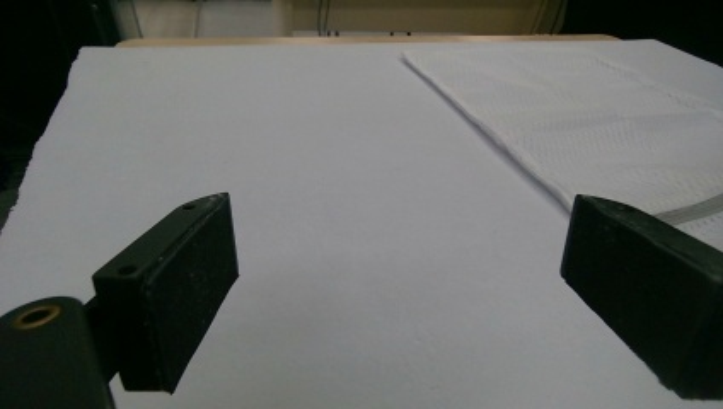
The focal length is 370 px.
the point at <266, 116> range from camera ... 32 centimetres
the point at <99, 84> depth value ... 34 centimetres
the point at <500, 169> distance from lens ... 29 centimetres
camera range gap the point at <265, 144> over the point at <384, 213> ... 4 centimetres
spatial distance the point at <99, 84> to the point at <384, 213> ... 30 centimetres
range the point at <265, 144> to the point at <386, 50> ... 26 centimetres
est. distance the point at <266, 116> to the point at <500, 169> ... 20 centimetres
